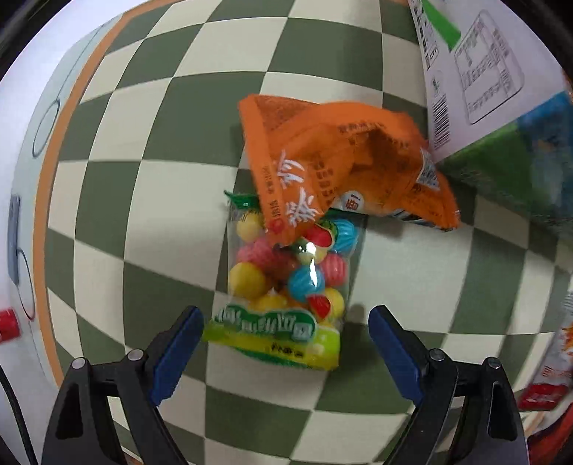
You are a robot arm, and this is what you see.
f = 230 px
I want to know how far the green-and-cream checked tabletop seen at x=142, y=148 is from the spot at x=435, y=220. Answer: Around 0.194 metres.
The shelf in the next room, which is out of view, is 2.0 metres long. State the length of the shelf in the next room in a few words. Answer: 2.0 metres
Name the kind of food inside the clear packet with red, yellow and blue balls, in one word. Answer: Candy
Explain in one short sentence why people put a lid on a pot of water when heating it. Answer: A lid traps heat and steam, so the water boils sooner.
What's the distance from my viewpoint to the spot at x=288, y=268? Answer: 0.106 metres.
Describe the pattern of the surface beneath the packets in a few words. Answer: Green and cream checks
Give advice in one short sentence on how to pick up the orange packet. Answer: Grip it gently so that the wrapper doesn't tear and the contents aren't crushed.
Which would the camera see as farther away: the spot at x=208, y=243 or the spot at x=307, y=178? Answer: The more distant is the spot at x=208, y=243.
